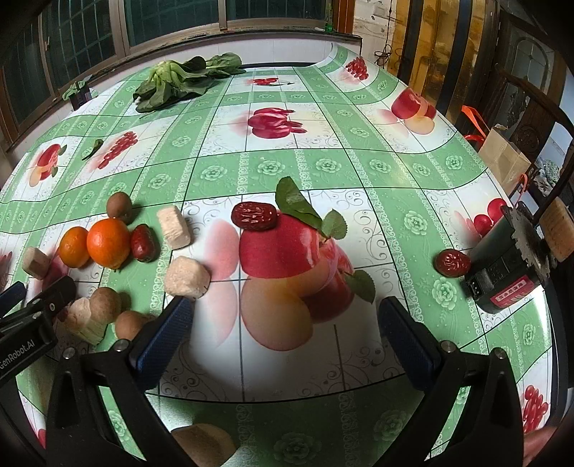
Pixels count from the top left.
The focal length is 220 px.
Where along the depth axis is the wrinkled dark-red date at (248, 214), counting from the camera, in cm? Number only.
12.9
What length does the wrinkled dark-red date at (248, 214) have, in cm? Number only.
2.8
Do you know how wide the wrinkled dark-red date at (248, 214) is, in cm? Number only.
1.7
